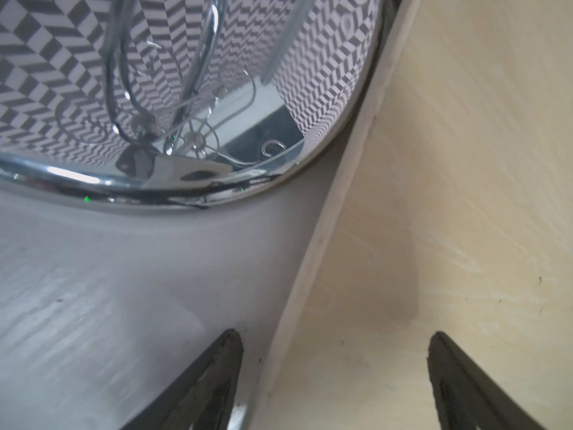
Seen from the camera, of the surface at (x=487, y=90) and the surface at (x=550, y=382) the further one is the surface at (x=550, y=382).
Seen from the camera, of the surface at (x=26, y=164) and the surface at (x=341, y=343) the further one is the surface at (x=341, y=343).
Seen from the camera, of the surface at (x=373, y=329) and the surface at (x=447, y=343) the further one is the surface at (x=373, y=329).
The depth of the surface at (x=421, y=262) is 0.114 m.
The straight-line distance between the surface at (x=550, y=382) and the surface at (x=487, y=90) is 0.212 m.
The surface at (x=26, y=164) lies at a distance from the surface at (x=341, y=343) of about 0.121 m.
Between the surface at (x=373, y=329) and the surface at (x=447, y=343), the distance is 0.036 m.
